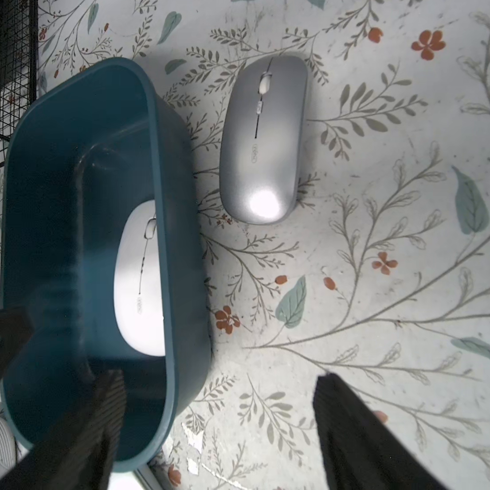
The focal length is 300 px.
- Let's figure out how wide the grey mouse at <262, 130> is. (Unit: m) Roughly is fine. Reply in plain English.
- Around 0.05 m across.
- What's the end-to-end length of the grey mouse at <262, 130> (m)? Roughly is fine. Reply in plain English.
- My estimate is 0.11 m.
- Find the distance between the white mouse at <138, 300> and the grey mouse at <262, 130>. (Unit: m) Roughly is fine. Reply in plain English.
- It comes to 0.14 m.
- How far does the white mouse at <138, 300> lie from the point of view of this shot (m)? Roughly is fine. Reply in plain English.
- 0.22 m or so.
